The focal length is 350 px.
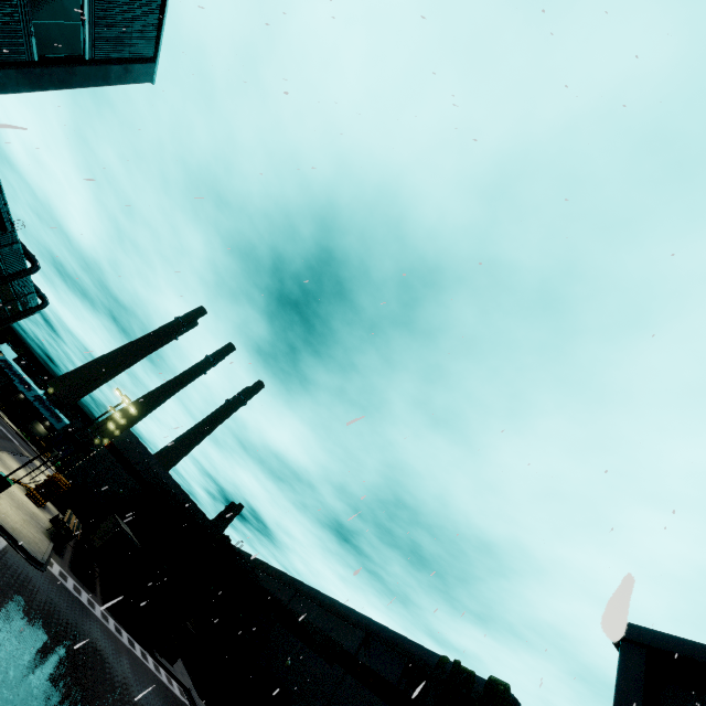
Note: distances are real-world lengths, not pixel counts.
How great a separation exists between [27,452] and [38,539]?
5509 cm

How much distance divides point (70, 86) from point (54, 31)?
1729 millimetres

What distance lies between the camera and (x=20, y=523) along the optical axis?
2456cm

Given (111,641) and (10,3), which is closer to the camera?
(10,3)

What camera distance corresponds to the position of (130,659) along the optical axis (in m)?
22.9

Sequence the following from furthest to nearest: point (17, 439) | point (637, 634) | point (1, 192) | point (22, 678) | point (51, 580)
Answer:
point (17, 439)
point (1, 192)
point (51, 580)
point (637, 634)
point (22, 678)

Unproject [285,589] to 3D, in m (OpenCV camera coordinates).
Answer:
(-6.79, 23.67, 35.31)

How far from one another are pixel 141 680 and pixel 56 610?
732 centimetres

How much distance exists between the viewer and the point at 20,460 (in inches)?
1884

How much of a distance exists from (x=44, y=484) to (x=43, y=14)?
40.8 metres

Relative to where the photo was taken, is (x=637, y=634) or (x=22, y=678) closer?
(x=22, y=678)

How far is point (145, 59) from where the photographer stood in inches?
531

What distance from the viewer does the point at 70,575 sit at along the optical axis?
26.3m

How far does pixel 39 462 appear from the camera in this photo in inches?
2581

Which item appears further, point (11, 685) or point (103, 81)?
point (103, 81)

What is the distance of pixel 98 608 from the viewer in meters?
25.7

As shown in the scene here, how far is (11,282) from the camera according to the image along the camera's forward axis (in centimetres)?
5025

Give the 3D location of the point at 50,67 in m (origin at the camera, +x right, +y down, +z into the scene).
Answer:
(-9.85, -9.28, 11.48)

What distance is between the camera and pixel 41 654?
46.2 feet

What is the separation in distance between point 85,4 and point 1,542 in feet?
85.1

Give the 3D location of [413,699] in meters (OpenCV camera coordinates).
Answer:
(3.37, 19.47, 19.81)

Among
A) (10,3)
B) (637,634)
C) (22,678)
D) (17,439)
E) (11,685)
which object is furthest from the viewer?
(17,439)

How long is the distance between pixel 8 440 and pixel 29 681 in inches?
2453
